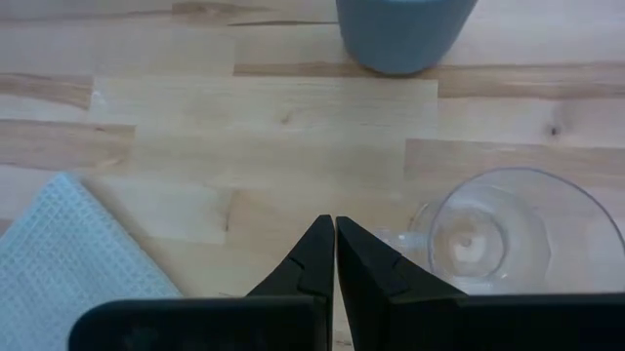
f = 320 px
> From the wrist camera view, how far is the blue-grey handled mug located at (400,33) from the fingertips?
Around 11.6 centimeters, I'd say.
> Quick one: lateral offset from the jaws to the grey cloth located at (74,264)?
Should be 18.4 centimeters left.
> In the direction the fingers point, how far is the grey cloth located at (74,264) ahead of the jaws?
9.6 centimeters or so.
